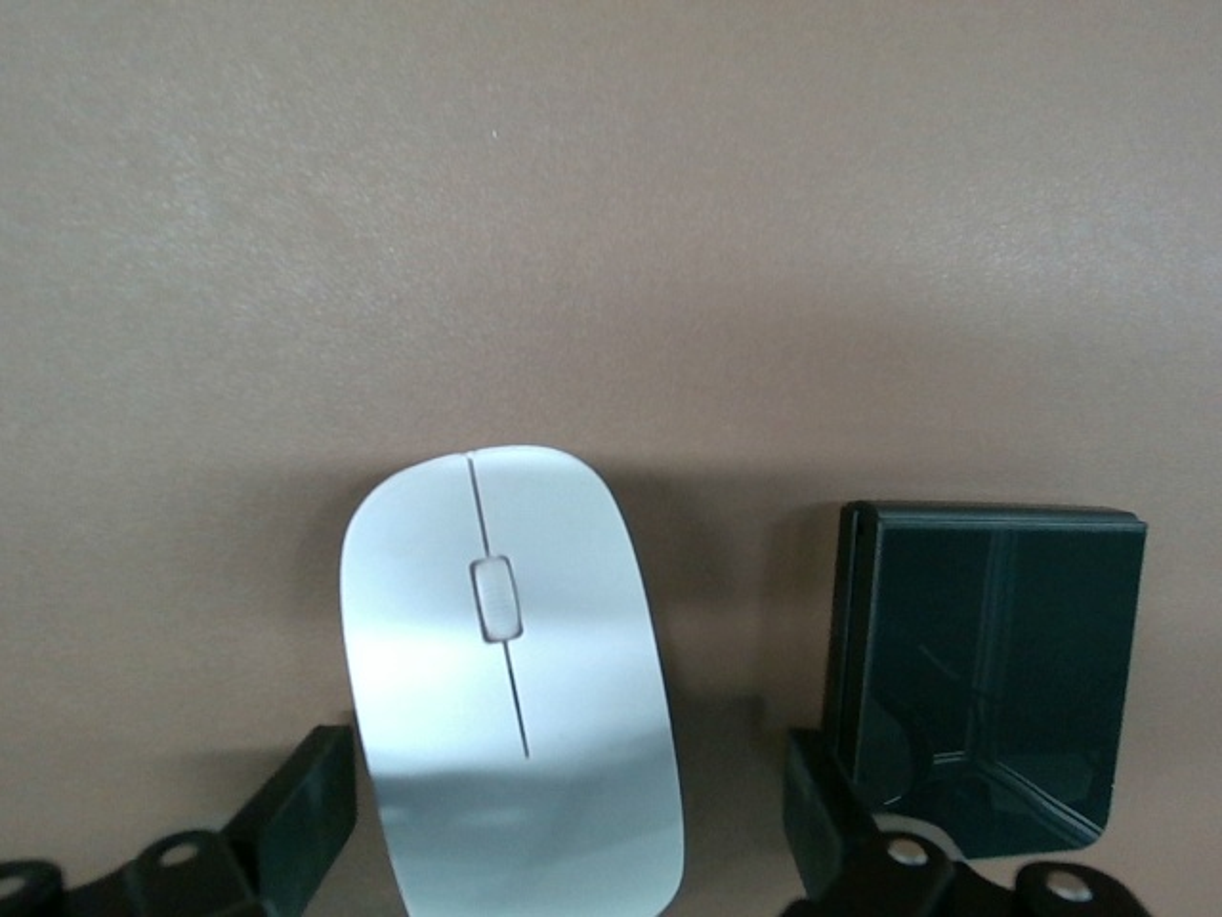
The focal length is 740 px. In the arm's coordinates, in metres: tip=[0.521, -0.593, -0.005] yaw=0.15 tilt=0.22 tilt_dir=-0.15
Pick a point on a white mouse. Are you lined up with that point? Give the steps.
White mouse: pixel (514, 669)
Going straight down, the gripper lands at: (570, 746)
Error right in the image ≈ -0.013 m
Error up in the image ≈ 0.027 m
Image right, in the arm's axes = (cos(yaw), sin(yaw)) = (cos(0.15), sin(0.15)) = (0.989, 0.149)
Image up, in the arm's axes = (-sin(yaw), cos(yaw)) = (-0.149, 0.989)
Move = error right * image right + error up * image up = -0.013 * (0.989, 0.149) + 0.027 * (-0.149, 0.989) = (-0.017, 0.025) m
Target = tip + move = (0.521, -0.593) + (-0.017, 0.025) = (0.504, -0.568) m
Distance to move = sqrt((-0.017)^2 + 0.025^2) = 0.030 m
Lined up (within 0.02 m)? 0.030 >= 0.02, so no
